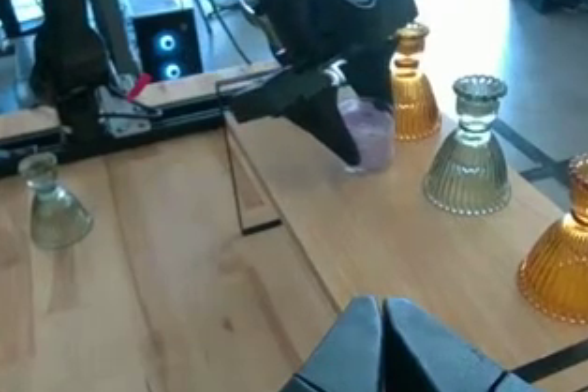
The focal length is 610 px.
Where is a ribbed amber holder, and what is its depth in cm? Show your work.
Position in the image: (572, 280)
Opposite edges: (568, 320), (584, 156)
Size in pixels = √((584 - 568)² + (320 - 156)²) = 165 px
Actual size ≈ 9.9 cm
Distance = focal length · actual size / size in pixels = 610 · 9.9 / 165 = 36.6 cm
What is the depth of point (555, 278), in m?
0.371
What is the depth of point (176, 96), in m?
0.898
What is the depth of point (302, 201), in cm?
47.4
